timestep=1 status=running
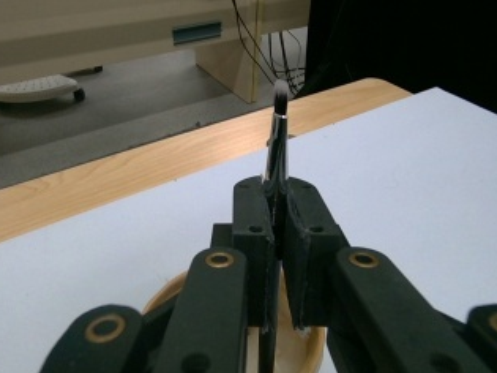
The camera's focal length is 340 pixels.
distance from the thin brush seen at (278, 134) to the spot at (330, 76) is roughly 5 ft
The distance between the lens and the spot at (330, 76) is 5 ft.
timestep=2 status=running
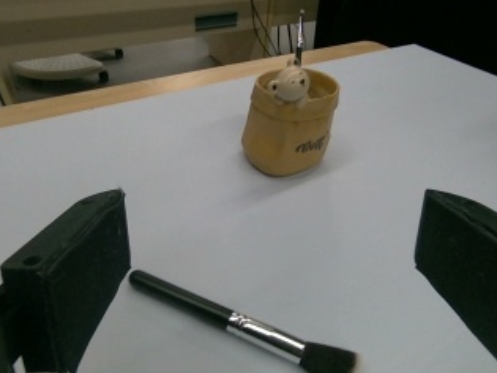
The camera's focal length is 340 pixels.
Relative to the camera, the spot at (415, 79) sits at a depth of 2 ft.
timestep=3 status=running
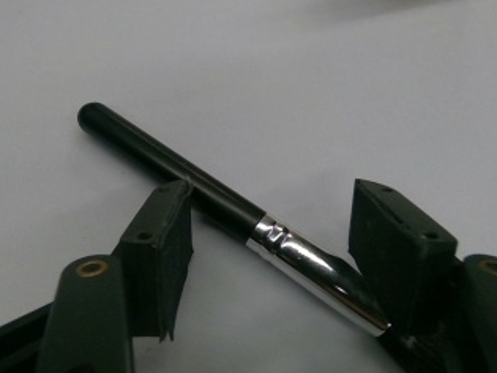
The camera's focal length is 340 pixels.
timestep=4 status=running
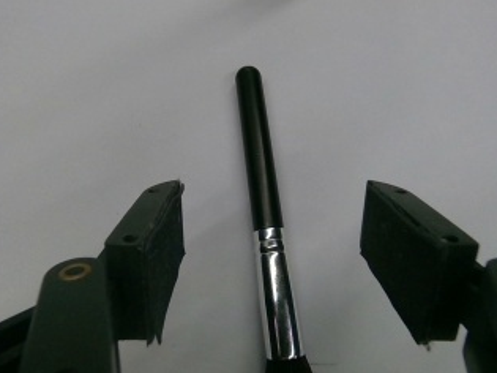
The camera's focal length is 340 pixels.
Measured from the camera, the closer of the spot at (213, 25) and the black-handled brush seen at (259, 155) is the black-handled brush seen at (259, 155).
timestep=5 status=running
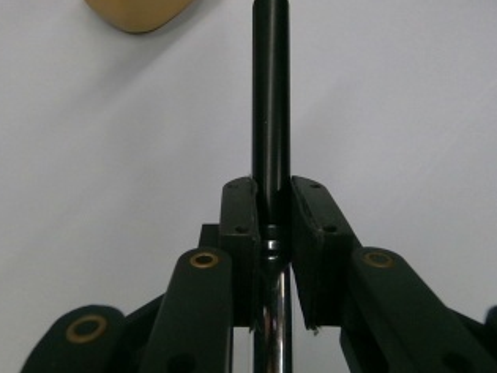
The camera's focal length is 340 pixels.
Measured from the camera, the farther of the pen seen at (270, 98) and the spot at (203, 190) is the spot at (203, 190).
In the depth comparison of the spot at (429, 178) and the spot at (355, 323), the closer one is the spot at (355, 323).
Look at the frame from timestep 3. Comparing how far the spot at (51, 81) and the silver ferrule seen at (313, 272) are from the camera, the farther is the spot at (51, 81).
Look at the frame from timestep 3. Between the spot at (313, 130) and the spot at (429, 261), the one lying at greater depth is the spot at (313, 130).
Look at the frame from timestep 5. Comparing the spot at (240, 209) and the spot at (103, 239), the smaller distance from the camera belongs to the spot at (240, 209).
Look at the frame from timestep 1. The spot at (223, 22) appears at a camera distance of 5 ft.
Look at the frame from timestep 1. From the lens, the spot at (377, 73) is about 5 ft away.
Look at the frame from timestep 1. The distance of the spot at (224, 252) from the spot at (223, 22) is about 5 ft.
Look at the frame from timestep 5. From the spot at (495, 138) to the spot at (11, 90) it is 1 ft.
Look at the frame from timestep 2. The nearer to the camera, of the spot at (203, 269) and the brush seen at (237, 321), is the brush seen at (237, 321).
